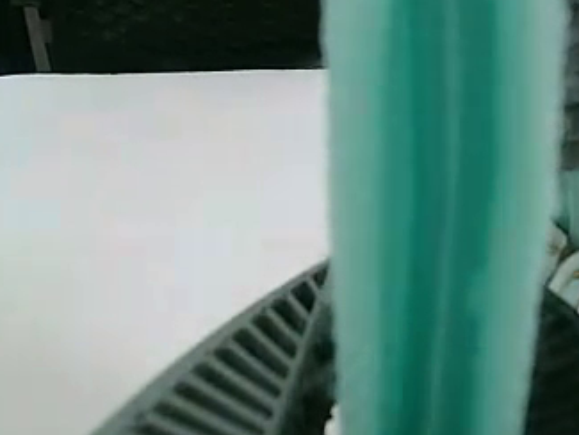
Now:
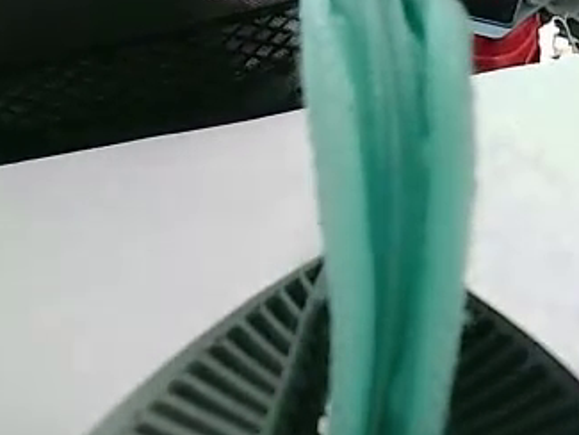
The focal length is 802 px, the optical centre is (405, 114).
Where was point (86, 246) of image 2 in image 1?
[173, 167]
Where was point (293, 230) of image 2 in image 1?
hidden
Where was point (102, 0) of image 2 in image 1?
out of view
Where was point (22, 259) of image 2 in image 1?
[107, 170]
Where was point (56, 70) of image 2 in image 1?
out of view
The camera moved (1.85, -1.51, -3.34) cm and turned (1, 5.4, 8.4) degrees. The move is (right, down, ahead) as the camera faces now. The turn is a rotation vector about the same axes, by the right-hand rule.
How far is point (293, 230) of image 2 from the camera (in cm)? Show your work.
Same point in image 1: hidden, so can't triangulate
Depth by eye: about 39.1 cm
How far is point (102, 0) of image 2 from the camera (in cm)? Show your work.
Same point in image 1: out of view, so can't triangulate
Depth by eye: about 73.0 cm
